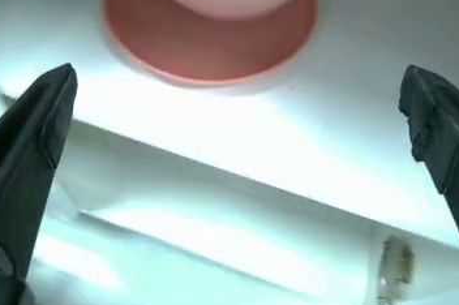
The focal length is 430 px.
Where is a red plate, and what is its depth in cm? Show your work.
Position in the image: (201, 50)
Opposite edges: (105, 7), (302, 44)
Apparent span = √((302 − 105)² + (44 − 7)²) = 200 px
Real span ≈ 14.6 cm
Distance from the camera = focal length × real span / apparent span = 430 × 14.6 / 200 = 31.4 cm
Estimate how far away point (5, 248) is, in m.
0.081
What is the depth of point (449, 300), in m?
0.336
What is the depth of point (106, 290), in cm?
59.8
